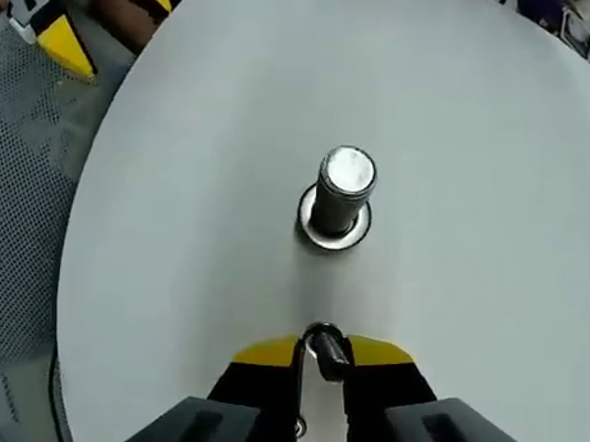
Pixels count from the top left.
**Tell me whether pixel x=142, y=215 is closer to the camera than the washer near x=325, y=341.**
No.

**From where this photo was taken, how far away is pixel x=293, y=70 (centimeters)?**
Depth: 17.8 centimeters.

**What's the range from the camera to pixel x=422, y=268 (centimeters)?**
14.1 centimeters.

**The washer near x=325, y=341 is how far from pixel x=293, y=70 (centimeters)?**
18.0 centimeters or so.

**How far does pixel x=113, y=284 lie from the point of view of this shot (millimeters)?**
Looks like 140 millimeters.

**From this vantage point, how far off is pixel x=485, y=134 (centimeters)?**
Close to 16.4 centimeters.

